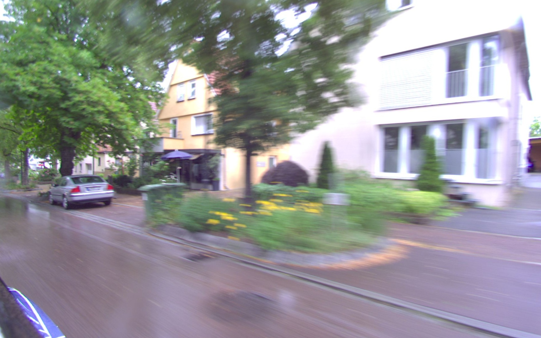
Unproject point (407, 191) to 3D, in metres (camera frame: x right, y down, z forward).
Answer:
(3.94, 0.64, 8.42)

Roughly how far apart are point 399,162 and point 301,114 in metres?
6.16

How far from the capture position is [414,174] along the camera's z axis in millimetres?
11375

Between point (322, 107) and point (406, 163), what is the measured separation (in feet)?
15.8

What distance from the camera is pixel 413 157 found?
37.5 feet

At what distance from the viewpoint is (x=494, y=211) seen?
8880 mm

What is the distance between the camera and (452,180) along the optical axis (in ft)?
32.4

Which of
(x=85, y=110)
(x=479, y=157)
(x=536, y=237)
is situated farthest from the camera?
(x=85, y=110)

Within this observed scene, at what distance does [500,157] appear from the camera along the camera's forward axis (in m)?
10.9

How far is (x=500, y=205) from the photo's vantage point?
9.68 meters

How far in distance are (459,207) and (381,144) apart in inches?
162

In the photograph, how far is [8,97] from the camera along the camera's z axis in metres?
11.0

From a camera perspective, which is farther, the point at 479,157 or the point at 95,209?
the point at 95,209

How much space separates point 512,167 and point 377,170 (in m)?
5.38

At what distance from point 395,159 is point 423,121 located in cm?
174

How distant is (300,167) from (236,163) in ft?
28.8

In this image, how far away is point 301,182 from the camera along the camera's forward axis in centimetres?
1104

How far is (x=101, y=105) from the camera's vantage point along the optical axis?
1226 centimetres

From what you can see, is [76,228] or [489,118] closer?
[489,118]

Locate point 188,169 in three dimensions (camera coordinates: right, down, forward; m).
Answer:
(-6.44, 0.00, 22.69)

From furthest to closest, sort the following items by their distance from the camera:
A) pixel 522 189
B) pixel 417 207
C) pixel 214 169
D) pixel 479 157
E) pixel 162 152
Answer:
pixel 162 152 > pixel 214 169 > pixel 522 189 > pixel 479 157 > pixel 417 207

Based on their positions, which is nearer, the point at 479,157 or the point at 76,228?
the point at 479,157

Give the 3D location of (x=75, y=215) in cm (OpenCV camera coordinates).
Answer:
(-738, 172, 1083)
